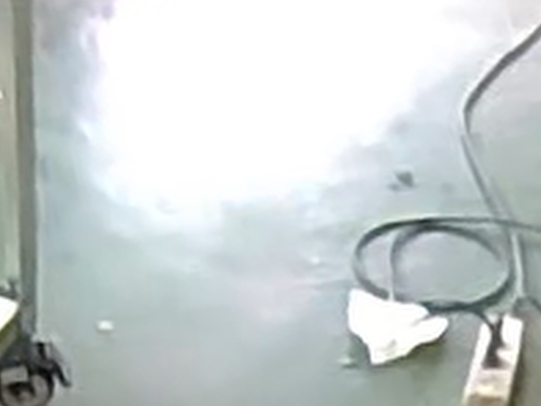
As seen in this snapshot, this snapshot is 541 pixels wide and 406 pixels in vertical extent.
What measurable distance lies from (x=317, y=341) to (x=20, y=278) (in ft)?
1.392

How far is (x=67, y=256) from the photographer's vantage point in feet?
7.322

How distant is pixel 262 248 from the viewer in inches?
90.65

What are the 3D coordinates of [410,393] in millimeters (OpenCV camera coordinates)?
(176, 241, 2029)

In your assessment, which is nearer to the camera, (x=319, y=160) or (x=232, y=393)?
(x=232, y=393)

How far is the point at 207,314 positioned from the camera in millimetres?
2128

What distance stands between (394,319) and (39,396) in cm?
49.1

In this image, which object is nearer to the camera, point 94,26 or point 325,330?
point 325,330

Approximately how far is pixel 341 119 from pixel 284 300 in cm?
66.0

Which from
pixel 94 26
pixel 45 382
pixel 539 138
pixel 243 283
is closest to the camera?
pixel 45 382

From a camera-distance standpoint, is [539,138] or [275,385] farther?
[539,138]

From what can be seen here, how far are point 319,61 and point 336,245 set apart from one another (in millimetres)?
699

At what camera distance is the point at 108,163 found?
2.593 metres

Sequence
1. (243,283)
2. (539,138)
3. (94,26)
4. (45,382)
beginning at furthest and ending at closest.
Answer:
1. (94,26)
2. (539,138)
3. (243,283)
4. (45,382)

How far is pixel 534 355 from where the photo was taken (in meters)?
2.042

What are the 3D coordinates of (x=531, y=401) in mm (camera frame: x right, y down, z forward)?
(325, 249, 2016)

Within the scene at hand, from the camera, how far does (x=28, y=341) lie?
1921mm

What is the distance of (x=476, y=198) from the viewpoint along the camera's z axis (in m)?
2.435

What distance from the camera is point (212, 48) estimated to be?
115.32 inches

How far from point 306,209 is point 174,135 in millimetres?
356

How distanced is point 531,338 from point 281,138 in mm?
785

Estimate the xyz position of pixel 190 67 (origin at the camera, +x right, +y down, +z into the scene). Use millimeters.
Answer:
(-144, -246, 2883)

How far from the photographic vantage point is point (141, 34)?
2.923 metres
